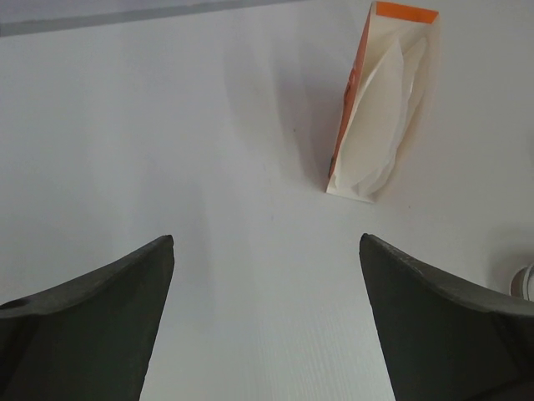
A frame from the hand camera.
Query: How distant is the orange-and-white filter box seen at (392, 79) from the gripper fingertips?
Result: 197 mm
